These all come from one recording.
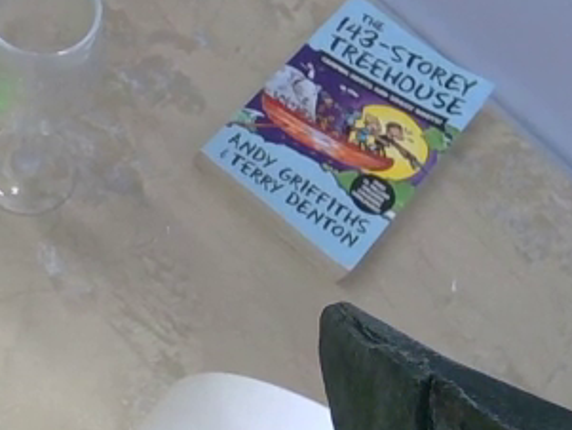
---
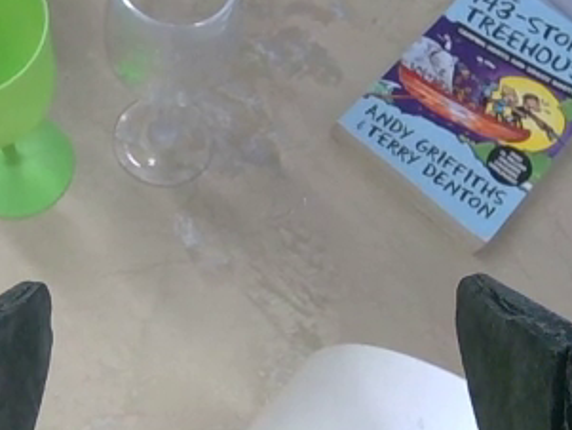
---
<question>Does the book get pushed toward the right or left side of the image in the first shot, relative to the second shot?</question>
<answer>left</answer>
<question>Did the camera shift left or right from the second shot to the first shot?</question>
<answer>right</answer>
